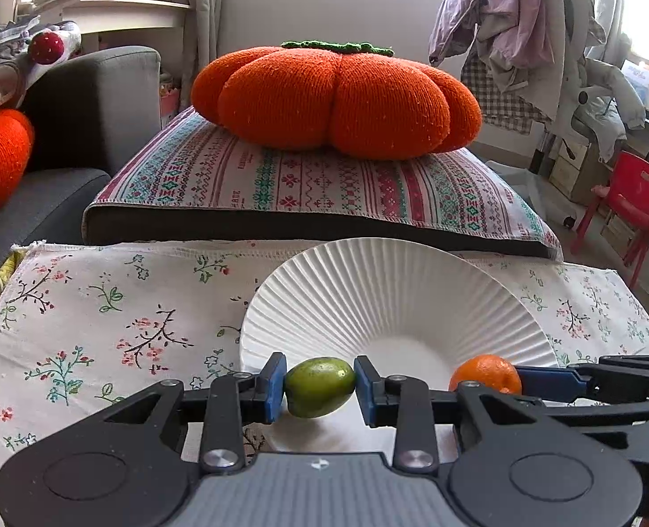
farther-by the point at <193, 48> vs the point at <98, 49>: 401 millimetres
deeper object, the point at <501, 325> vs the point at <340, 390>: the point at <501, 325>
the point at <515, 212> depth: 345 millimetres
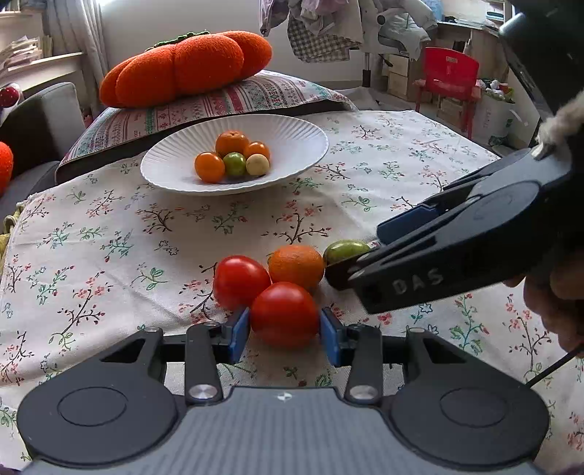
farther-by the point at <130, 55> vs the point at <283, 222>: 1050 millimetres
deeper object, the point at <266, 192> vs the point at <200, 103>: the point at <200, 103>
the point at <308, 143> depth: 296 millimetres
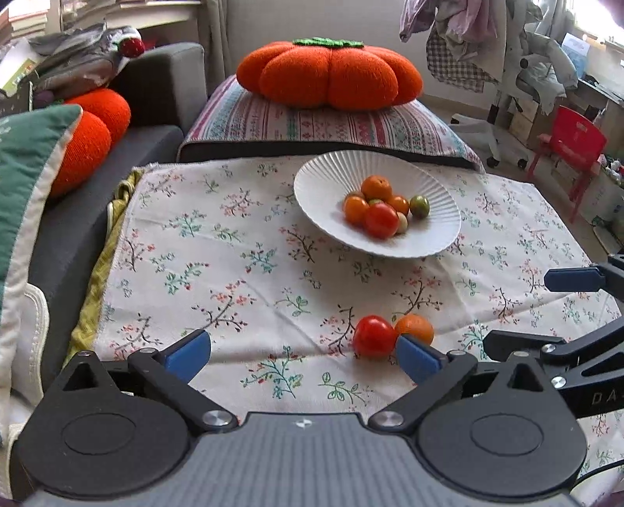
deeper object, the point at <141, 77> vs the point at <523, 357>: the point at <141, 77>
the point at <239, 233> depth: 339 millimetres
